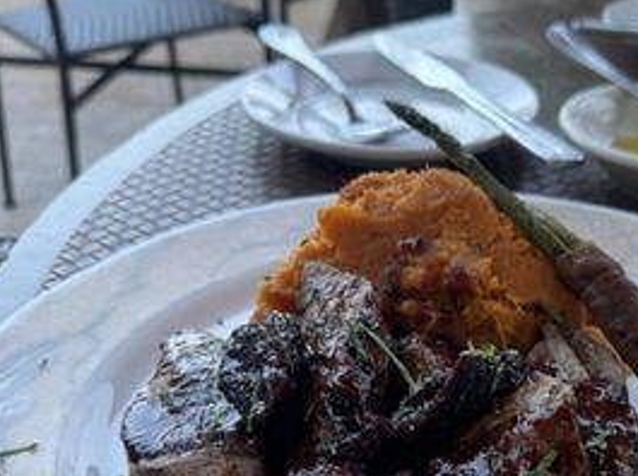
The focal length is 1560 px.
How far would I have to move to get from the asparagus spear seen at (603, 299) to the white plate seen at (376, 87) in a straight line? [inches] Format: JSON Answer: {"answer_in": 10.5}
What is the maximum extent of the white plate seen at (376, 87)? [inches] Format: JSON Answer: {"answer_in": 5.6}
What's farther from the viewpoint: the asparagus spear or the white plate seen at (376, 87)? Format: JSON Answer: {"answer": "white plate"}
